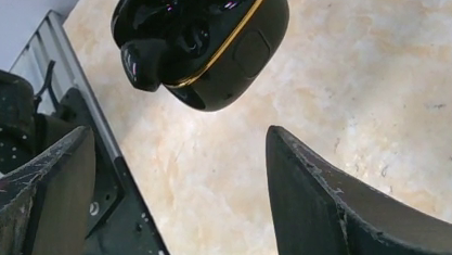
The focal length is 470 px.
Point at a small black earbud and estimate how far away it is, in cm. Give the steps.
Position in the image: (143, 52)
Opposite edges: (135, 88), (146, 39)
Span in the image = sqrt((146 - 135)^2 + (88 - 39)^2) = 50 px
Actual span ≈ 1.6 cm
Distance from the camera = focal length * actual span / span in the image = 470 * 1.6 / 50 = 15.0 cm
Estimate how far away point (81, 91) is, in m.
0.594
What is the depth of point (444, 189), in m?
0.270
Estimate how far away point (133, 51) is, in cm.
15.1
